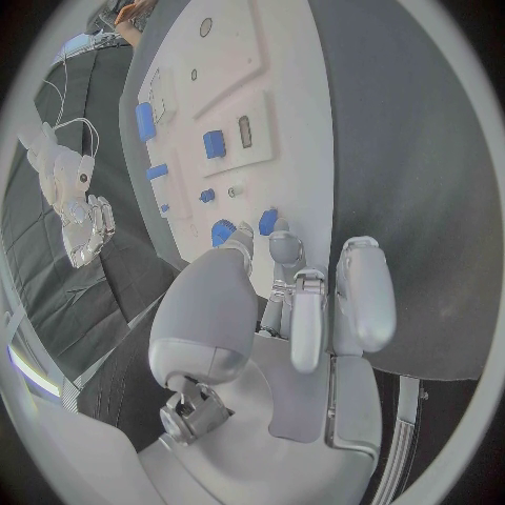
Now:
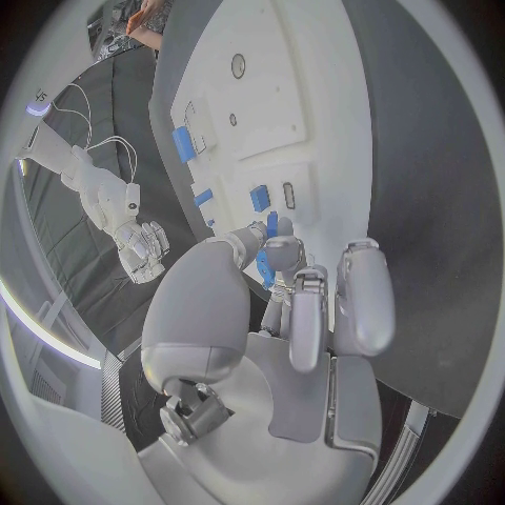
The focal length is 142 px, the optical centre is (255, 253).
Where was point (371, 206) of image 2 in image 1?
[334, 121]
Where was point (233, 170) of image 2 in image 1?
[189, 134]
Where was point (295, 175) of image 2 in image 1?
[250, 106]
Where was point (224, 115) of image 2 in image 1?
[186, 74]
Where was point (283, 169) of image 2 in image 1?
[239, 105]
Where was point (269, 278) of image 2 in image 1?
hidden
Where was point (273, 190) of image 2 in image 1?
[228, 134]
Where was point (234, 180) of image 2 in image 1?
[189, 145]
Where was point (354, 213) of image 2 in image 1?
[315, 130]
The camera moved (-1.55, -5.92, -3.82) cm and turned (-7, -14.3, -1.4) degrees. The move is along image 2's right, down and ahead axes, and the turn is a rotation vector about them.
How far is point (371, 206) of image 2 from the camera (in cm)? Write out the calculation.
Same point in image 1: (334, 121)
Lens distortion: too large to triangulate
Depth by eye ≈ 9.4 cm
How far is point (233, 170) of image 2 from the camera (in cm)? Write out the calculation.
Same point in image 1: (189, 134)
Lens distortion: too large to triangulate
Depth by eye ≈ 20.7 cm
